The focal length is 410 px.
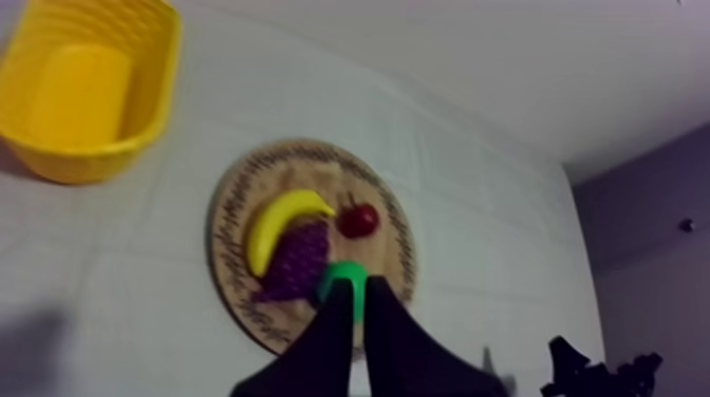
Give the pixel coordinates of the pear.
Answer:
(343, 277)

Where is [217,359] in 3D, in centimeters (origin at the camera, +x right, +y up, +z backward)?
(-15.5, -17.8, -41.9)

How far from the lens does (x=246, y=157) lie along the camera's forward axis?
0.526 metres

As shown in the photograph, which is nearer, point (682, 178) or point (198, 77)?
point (198, 77)

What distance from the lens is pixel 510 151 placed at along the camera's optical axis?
1.037 meters

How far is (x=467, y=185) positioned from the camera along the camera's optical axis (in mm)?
843

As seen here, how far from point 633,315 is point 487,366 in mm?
863

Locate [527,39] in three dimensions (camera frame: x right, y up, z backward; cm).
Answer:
(34.8, 32.7, -72.2)

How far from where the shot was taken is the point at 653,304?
109.6 cm

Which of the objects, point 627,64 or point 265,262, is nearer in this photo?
point 265,262

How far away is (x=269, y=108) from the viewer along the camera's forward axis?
596 millimetres

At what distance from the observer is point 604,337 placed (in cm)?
120.5

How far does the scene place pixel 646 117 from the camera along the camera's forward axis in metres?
0.992

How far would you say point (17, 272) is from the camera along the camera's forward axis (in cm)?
31.1

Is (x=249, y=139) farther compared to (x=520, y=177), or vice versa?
(x=520, y=177)

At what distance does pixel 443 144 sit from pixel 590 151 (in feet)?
2.162

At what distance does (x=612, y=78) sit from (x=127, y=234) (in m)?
1.050

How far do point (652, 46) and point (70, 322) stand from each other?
1.175 m
